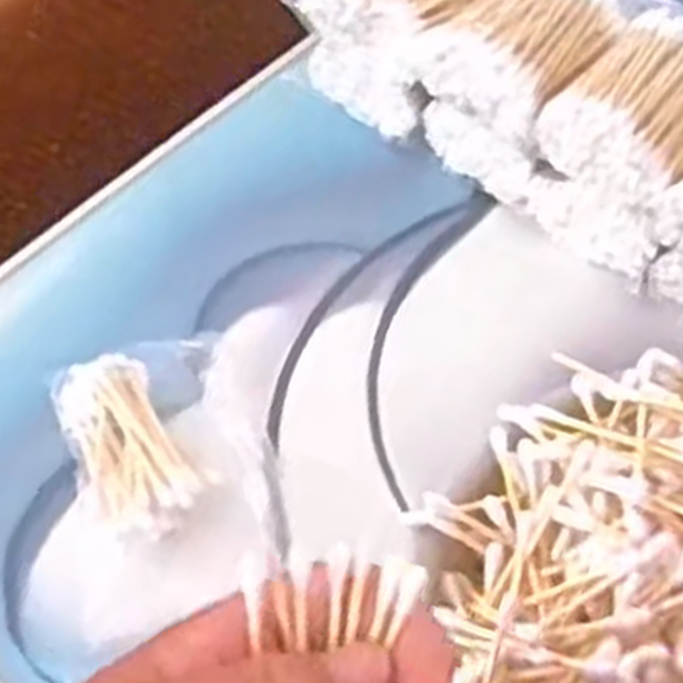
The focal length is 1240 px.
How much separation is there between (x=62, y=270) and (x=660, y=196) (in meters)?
0.236

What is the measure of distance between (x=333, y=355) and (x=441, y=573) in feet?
0.455

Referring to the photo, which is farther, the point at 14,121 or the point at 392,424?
the point at 14,121

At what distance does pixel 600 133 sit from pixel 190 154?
0.185m

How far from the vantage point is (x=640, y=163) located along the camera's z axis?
457 mm

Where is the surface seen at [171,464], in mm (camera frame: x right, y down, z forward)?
(-60, 44, 441)

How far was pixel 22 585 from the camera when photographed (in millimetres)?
431

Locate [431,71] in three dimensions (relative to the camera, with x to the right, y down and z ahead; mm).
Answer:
(36, -109, 501)

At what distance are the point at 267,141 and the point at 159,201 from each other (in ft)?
0.189

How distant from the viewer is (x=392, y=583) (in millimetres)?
267

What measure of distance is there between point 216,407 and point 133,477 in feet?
0.148

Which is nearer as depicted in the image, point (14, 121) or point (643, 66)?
point (643, 66)

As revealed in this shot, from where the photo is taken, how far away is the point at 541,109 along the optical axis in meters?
0.480

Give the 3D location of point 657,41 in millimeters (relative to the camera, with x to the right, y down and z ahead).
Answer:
(124, -118, 485)

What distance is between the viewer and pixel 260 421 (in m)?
0.465

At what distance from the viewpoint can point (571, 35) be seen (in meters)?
0.496

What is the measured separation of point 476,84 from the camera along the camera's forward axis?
491mm

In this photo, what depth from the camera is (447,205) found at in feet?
1.753

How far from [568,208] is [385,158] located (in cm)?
9.1

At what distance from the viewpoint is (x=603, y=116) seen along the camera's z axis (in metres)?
0.461

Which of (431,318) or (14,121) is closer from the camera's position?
(431,318)
